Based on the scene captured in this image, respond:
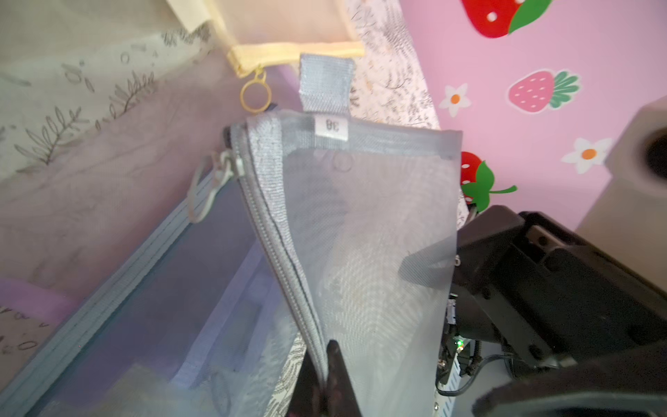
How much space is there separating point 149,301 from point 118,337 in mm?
20

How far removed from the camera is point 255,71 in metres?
0.182

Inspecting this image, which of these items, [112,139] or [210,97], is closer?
[112,139]

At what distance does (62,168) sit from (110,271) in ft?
0.182

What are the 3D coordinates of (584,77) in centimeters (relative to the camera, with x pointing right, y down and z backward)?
(42.3, -21.3, -38.2)

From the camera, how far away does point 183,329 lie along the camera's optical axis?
143 mm

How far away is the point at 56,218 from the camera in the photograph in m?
0.116

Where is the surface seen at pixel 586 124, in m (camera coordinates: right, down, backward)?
(0.449, -0.148, -0.402)

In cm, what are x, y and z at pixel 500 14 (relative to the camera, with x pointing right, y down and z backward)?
(30.7, -33.2, -40.9)

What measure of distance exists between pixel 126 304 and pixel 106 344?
1.9 cm

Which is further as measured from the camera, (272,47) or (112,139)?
(272,47)

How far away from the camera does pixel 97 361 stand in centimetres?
11.6

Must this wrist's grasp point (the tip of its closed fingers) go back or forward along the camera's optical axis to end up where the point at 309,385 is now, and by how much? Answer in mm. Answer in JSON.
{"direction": "back", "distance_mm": 26}

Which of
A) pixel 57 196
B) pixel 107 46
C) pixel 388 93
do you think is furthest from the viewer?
pixel 388 93

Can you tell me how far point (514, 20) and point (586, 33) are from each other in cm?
10.2

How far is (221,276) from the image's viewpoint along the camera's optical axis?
0.534ft

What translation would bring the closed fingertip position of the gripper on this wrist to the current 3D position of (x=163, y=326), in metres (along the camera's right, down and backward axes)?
(-0.095, 0.010, -0.041)

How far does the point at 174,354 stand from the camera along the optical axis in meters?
0.138

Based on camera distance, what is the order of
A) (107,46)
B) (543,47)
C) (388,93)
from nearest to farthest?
(107,46), (388,93), (543,47)

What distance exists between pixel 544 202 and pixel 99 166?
672 millimetres

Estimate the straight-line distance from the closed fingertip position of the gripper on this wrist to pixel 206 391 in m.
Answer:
0.105

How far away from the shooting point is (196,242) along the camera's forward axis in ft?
0.509

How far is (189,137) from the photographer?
163 millimetres

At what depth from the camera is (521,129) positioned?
1.490 ft

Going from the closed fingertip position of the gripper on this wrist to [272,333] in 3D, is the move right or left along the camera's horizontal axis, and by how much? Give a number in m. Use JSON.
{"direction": "left", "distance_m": 0.041}

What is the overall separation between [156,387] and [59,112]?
14.9cm

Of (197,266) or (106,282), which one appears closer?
(106,282)
